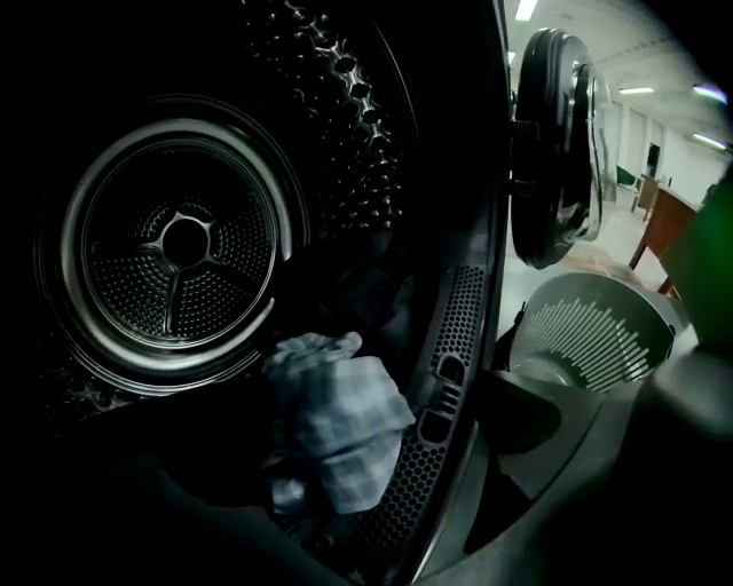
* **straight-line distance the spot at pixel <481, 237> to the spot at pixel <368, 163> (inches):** 9.6
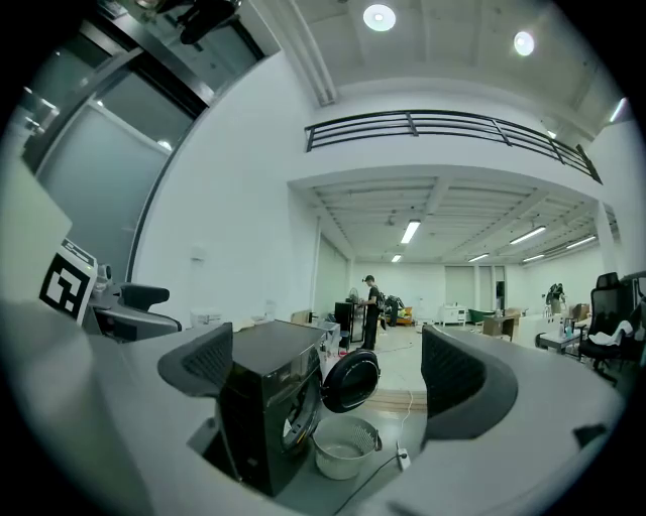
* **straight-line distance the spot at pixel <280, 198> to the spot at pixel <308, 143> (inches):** 46.6
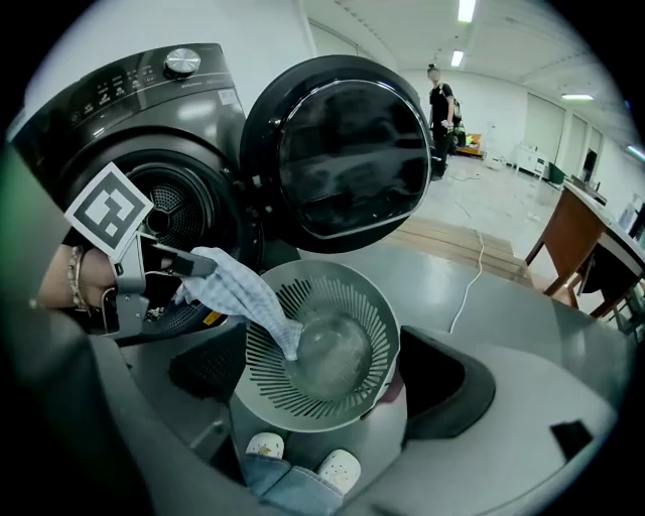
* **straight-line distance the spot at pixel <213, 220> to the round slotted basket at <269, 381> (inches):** 26.8
